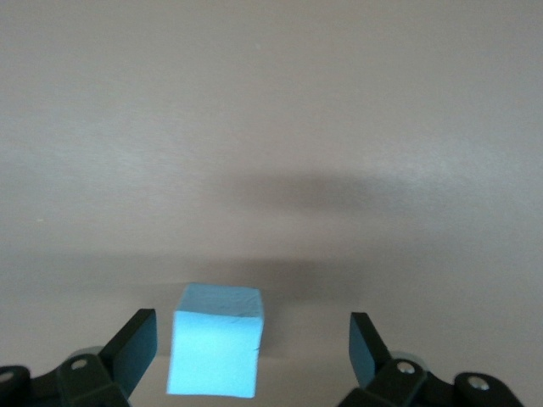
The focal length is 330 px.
How far is the sky-blue block at (217, 318) from the end effector fingertips? I need it in mm. Number only.
59
